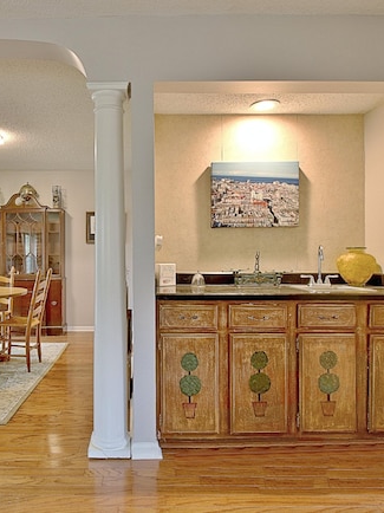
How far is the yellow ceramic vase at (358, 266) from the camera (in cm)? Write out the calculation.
Opposite edges: (345, 248), (370, 279)
Real span ≈ 26.2 cm
Span in pixels = √((370 - 345)² + (279 - 248)²) = 40 px
Focal length ≈ 440 px
Distance = focal length × real span / span in pixels = 440 × 26.2 / 40 = 288.2 cm
